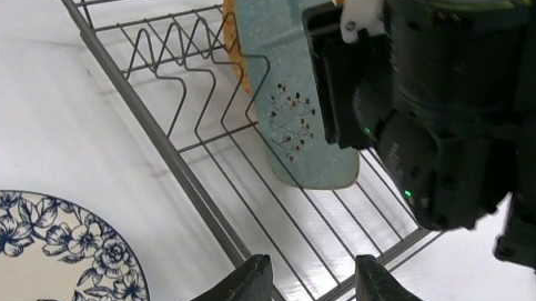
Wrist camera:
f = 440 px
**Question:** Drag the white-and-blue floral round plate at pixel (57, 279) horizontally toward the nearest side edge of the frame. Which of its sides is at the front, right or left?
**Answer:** left

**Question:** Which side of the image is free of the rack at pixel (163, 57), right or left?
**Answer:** right

